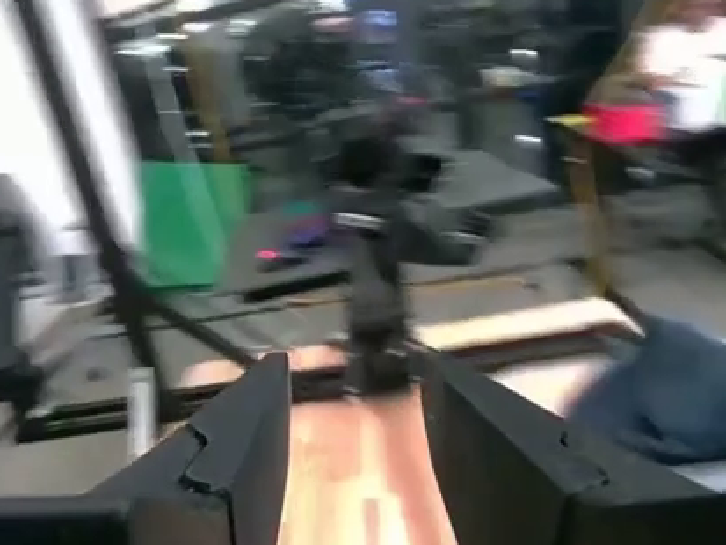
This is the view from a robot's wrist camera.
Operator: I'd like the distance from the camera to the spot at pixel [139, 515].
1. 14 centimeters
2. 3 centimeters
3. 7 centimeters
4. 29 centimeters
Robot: 2.
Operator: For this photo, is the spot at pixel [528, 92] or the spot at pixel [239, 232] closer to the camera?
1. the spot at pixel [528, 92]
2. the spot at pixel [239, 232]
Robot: 2.
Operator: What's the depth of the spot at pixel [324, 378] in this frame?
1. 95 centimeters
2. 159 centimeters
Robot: 1.
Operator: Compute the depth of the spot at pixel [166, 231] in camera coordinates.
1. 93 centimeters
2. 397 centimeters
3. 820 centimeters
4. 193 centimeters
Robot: 2.
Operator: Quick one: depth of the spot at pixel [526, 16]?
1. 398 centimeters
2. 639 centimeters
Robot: 1.
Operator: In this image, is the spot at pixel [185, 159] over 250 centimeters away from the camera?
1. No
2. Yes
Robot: 2.
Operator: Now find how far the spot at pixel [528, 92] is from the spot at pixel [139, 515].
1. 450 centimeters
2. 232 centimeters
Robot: 1.
